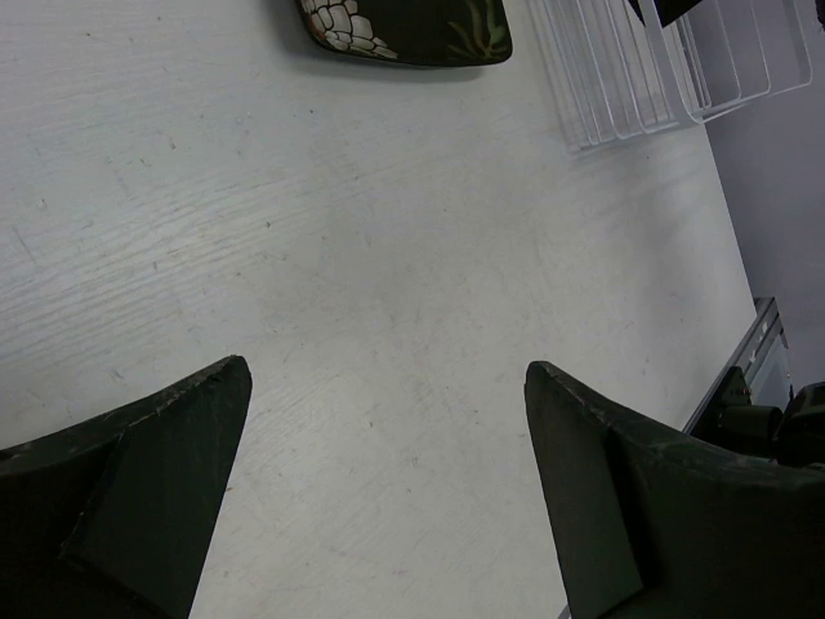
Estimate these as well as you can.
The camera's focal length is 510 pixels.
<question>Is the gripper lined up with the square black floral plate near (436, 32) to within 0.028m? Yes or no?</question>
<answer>No.</answer>
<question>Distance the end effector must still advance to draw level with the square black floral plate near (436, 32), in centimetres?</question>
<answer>32cm.</answer>
